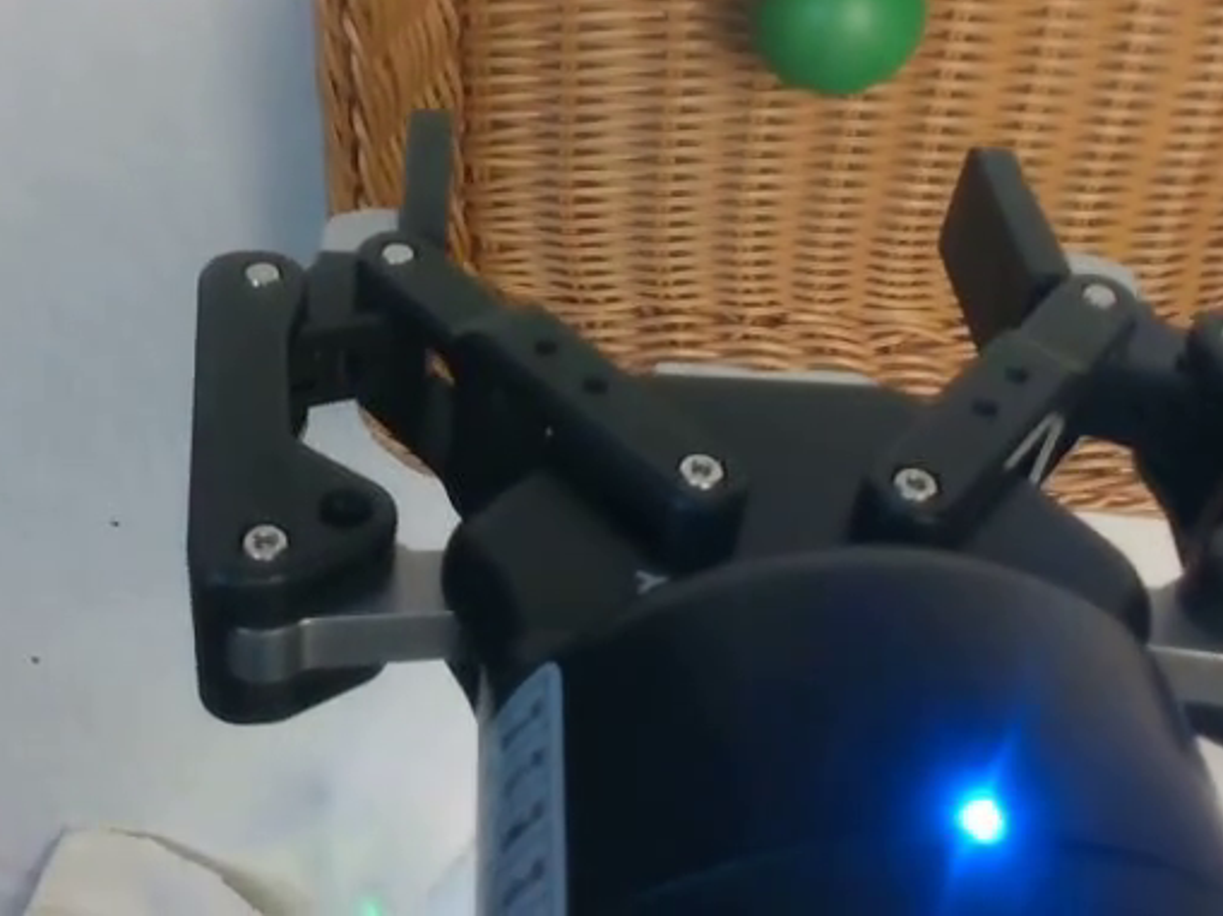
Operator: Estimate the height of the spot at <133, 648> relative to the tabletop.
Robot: It's 0.0 in up.
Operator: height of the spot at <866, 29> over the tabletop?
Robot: It's 1.9 in up.
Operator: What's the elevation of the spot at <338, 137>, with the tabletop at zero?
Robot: It's 2.6 in up.
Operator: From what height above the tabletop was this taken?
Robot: It's 15.4 in up.
